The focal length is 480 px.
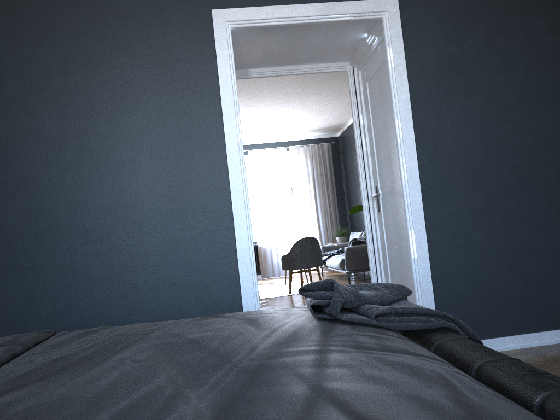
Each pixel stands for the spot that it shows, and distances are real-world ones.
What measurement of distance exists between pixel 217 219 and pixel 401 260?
1.39 metres

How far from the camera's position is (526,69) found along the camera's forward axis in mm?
3155

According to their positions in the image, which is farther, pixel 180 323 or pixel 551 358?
pixel 551 358

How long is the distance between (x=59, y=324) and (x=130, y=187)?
0.89 meters

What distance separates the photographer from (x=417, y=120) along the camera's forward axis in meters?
3.07

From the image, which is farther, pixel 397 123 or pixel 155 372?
pixel 397 123

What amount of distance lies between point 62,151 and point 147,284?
3.07 feet

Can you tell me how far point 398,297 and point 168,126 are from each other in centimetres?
188

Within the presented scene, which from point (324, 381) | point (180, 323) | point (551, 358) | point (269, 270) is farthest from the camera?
point (269, 270)

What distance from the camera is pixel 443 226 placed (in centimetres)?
305

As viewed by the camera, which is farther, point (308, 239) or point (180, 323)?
point (308, 239)

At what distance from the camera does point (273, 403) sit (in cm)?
73

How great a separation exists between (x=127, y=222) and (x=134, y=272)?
0.98 ft

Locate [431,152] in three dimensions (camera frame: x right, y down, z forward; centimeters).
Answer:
(96, -41, 307)

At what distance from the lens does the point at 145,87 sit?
9.58 feet

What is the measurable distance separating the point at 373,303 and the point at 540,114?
241 cm

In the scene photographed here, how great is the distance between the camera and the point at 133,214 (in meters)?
2.88

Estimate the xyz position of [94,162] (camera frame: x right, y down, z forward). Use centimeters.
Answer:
(-110, -33, 287)

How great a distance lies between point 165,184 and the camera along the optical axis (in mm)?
2903

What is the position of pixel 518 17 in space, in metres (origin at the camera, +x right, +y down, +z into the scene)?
(1.56, -1.31, 3.17)

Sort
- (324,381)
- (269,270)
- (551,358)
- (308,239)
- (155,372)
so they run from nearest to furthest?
1. (324,381)
2. (155,372)
3. (551,358)
4. (308,239)
5. (269,270)

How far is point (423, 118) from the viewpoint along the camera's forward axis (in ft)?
10.1

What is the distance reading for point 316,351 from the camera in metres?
0.98
